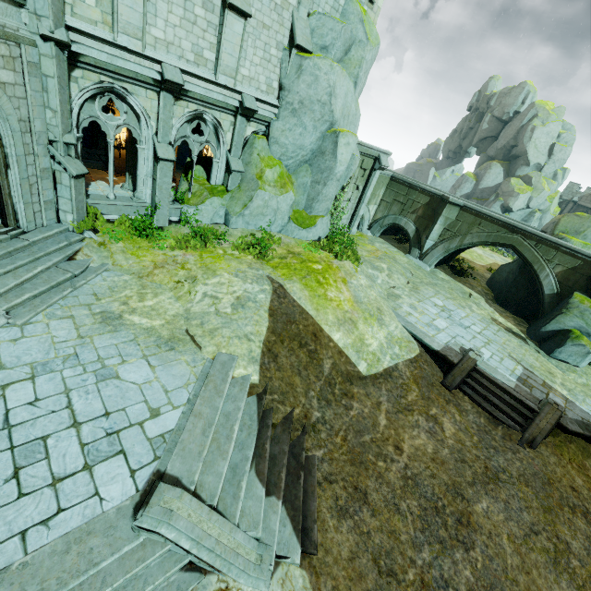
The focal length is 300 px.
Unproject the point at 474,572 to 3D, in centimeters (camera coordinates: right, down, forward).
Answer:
(417, 647, 689)

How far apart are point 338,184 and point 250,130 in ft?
16.0

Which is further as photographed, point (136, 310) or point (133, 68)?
point (133, 68)

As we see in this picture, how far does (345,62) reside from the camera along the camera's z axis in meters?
14.0

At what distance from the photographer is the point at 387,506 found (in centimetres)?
742

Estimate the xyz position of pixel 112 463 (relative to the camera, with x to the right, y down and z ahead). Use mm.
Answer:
(-3358, 3071, 5414)

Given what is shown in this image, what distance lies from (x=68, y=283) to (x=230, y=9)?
35.2 feet

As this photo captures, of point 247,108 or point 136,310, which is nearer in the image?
point 136,310

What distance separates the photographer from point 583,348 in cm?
1456

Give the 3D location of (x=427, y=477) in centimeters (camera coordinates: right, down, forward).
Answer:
(369, 511, 828)

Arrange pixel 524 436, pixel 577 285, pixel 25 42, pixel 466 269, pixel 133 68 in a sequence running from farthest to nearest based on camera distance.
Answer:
pixel 466 269 → pixel 577 285 → pixel 524 436 → pixel 133 68 → pixel 25 42

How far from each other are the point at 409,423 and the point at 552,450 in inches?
203

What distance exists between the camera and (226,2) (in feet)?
33.2

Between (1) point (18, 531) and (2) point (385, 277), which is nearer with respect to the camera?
(1) point (18, 531)

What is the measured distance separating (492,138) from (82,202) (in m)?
59.3

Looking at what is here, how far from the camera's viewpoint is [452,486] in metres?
8.22

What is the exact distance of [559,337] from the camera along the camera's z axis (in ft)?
50.1

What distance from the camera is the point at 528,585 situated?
7.05 meters

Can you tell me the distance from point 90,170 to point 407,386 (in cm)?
1827

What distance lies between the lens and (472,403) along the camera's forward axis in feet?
37.9

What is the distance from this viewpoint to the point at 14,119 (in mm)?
7941

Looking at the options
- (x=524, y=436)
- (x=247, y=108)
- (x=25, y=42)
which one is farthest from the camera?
(x=247, y=108)

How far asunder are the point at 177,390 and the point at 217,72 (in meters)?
11.4
